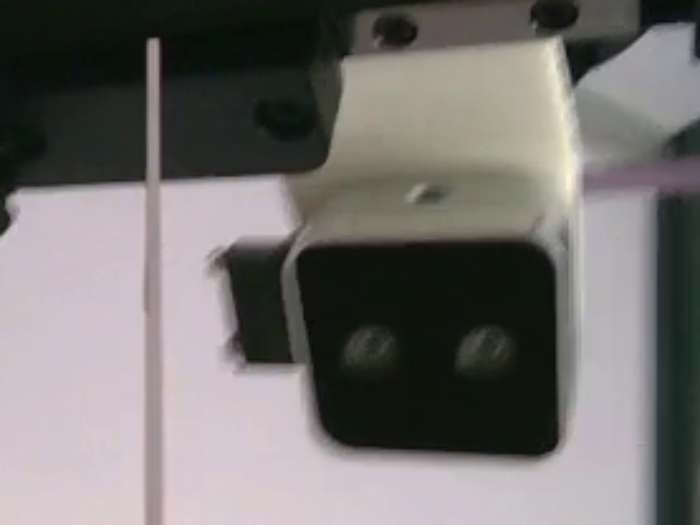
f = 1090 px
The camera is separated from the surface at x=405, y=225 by 17.4cm.
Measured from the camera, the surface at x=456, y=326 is 17.6cm away.
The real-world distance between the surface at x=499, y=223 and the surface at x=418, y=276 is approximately 1.4cm.
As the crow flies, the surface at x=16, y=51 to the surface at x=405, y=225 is 6.4cm.
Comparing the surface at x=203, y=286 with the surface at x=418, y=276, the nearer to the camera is the surface at x=418, y=276.
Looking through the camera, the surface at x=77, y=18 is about 14.8cm away.
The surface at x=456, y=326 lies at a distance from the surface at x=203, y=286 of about 50.6cm.
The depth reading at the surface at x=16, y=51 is 15.4cm.
